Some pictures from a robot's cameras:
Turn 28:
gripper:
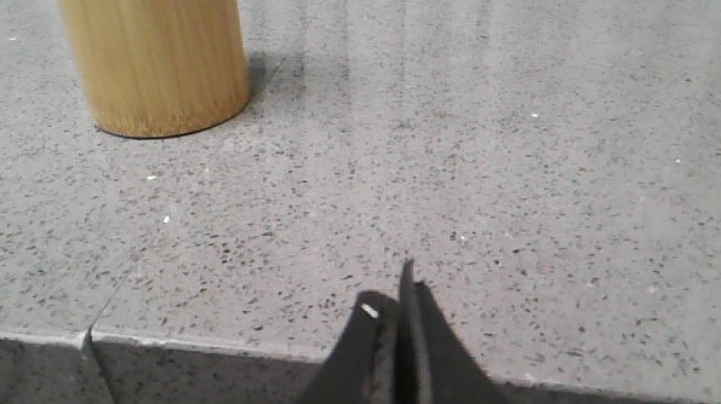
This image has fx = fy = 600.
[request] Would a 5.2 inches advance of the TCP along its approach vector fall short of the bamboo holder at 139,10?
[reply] yep
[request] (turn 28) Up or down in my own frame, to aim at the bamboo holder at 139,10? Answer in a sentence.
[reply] Shift up, then it points at the bamboo holder at 139,10.
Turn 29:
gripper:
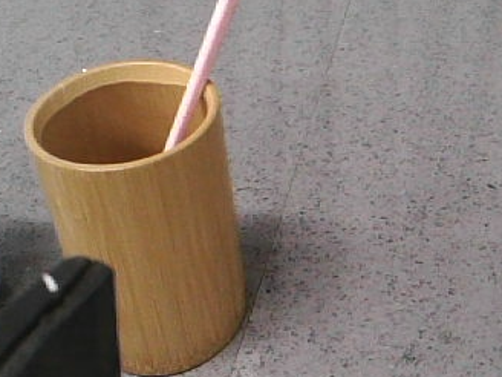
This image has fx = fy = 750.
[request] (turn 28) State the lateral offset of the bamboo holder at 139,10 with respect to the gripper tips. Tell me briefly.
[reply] 4 inches to the left, approximately.
